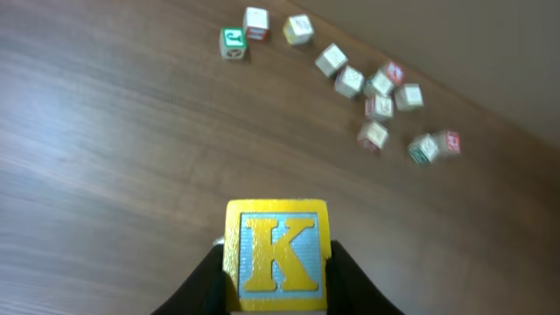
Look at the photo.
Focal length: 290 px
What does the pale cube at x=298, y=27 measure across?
roughly 4.2 centimeters
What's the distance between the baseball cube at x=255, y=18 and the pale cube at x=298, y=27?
roughly 6.5 centimeters
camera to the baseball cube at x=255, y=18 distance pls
roughly 39.8 centimeters
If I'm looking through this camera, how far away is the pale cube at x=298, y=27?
roughly 41.8 centimeters
